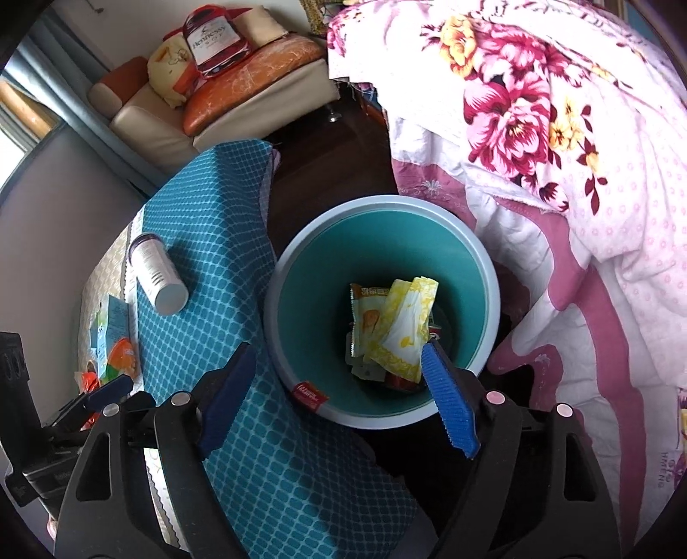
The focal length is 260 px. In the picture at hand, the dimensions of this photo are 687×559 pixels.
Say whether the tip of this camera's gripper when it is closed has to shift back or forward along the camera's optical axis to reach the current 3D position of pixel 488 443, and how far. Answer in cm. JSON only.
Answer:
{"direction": "back", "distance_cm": 7.9}

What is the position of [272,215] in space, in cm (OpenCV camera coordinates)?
(-26.7, -24.9, 101.4)

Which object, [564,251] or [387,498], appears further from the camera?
[387,498]

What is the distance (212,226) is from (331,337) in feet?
0.758

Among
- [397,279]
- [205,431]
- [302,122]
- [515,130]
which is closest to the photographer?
[205,431]

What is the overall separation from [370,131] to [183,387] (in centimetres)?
113.4

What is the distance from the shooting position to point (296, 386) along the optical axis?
23.2 cm

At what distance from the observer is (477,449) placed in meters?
0.054

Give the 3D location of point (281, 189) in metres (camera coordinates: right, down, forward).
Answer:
(-0.244, -0.370, 1.048)

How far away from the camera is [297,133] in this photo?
1159 mm

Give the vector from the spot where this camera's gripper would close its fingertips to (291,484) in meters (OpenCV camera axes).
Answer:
(-0.037, 0.117, 0.020)

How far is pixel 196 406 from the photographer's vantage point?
68 mm

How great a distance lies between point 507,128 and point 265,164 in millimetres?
419

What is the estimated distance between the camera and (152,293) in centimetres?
22.2

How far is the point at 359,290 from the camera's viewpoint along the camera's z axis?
398mm

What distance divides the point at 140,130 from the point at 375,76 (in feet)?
3.039

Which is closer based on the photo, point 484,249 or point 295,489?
point 295,489

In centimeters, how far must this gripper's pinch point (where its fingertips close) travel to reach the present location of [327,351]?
24.5

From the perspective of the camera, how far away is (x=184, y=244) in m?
0.298

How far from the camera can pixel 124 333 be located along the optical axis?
27.2 centimetres

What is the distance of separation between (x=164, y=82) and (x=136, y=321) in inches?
49.60

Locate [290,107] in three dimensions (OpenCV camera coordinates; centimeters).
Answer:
(-20.2, -70.1, 91.2)

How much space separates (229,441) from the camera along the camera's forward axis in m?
0.178

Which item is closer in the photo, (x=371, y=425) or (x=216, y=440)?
(x=216, y=440)

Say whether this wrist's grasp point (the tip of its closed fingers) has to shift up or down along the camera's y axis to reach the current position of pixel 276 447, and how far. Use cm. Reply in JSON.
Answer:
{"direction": "down", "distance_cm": 9.1}

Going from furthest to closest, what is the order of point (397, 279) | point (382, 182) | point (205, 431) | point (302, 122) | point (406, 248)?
point (302, 122) > point (382, 182) > point (397, 279) > point (406, 248) > point (205, 431)

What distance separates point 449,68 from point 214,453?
0.469m
